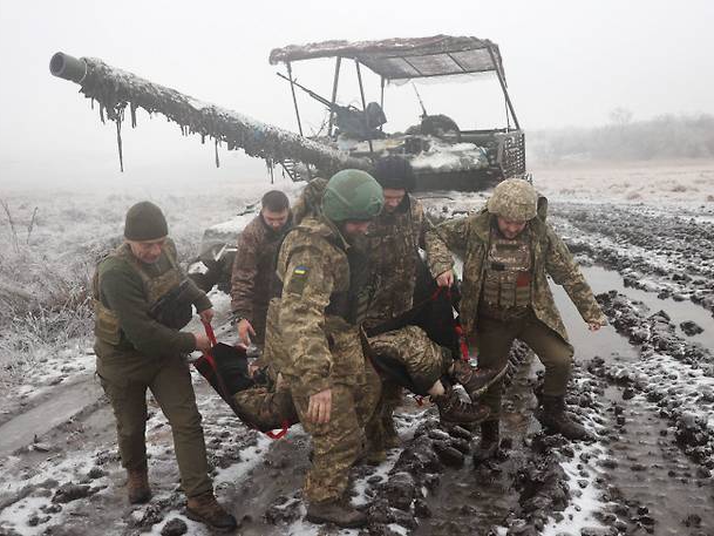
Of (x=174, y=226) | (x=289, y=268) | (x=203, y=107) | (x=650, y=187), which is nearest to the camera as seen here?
(x=289, y=268)

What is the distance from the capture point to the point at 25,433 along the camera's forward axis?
445 cm

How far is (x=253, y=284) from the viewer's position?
15.0 ft

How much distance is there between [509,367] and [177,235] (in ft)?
33.2

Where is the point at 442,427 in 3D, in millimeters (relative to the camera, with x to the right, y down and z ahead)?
(598, 1114, 4139)

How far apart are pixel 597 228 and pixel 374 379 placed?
439 inches

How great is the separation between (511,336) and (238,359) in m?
1.78

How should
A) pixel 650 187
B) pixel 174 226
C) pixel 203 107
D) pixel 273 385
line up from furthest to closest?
pixel 650 187
pixel 174 226
pixel 203 107
pixel 273 385

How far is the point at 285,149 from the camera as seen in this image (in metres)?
6.23

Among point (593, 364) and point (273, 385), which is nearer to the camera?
point (273, 385)

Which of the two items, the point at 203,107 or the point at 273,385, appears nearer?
the point at 273,385

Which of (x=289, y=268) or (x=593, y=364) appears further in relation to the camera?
(x=593, y=364)

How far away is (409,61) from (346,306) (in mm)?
7455

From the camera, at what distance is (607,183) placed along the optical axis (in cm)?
2709

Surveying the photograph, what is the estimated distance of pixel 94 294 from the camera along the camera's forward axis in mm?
3192

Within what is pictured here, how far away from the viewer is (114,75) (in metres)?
4.29

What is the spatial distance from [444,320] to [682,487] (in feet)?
5.19

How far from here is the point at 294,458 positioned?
3872 millimetres

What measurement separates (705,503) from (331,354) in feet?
6.93

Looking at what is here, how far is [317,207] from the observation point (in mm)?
3196

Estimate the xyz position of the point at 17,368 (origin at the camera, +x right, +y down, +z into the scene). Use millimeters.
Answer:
(-3206, 951, 5600)

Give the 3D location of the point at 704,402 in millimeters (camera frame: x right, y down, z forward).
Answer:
(2401, 933, 4094)

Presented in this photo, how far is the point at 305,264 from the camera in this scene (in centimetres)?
278
